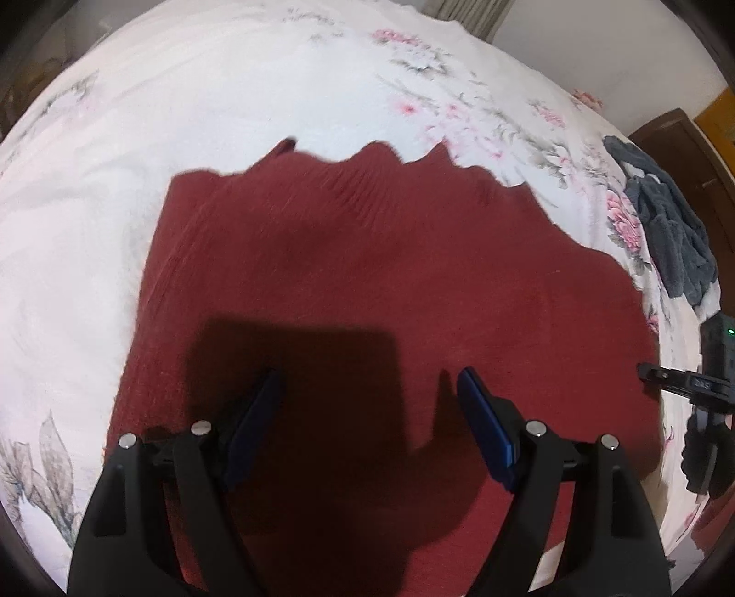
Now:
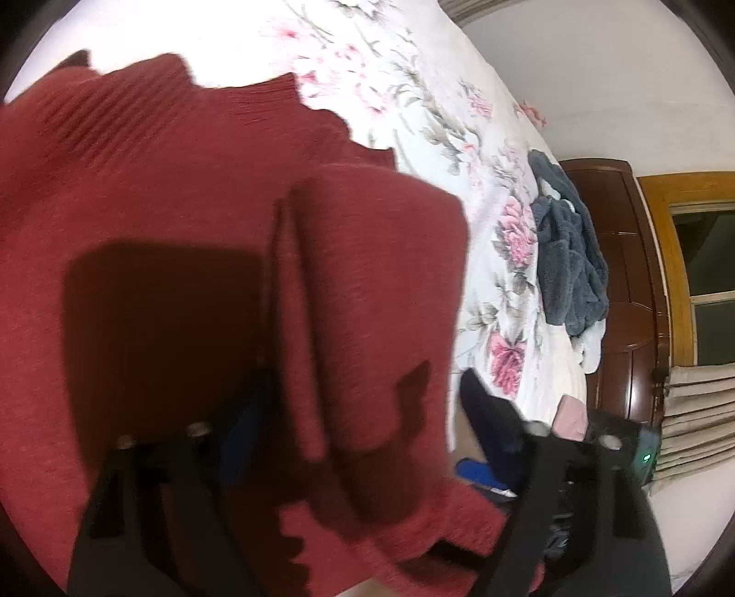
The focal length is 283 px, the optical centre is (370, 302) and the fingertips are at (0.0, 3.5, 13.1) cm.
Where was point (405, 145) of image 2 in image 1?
[526, 177]
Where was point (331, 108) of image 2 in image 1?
[474, 163]
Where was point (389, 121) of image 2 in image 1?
[508, 161]
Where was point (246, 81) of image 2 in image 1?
[415, 156]
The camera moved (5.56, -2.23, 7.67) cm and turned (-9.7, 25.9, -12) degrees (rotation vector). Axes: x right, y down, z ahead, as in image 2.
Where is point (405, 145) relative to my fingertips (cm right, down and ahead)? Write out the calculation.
Match in image 1: (526, 177)
Lens distortion: too large to triangulate
Depth: about 25.4 cm
Right of the camera: about 3.6 cm
Down from the camera: about -15.9 cm
Offset = (right, down, depth) - fingertips = (3.6, -15.9, 25.4) - (0.0, 3.5, 13.1) = (3.6, -19.4, 12.3) cm
Between the fingers? no
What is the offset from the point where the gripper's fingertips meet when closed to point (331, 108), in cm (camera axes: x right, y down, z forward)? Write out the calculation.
Match in image 1: (474, 163)
Lens distortion: too large to triangulate
Depth: about 19.2 cm
Right of the camera: about -3.2 cm
Down from the camera: about -16.1 cm
Offset = (right, down, depth) - fingertips = (-3.2, -16.1, 19.2) - (0.0, 3.5, 13.1) = (-3.2, -19.6, 6.1) cm
Between the fingers? no
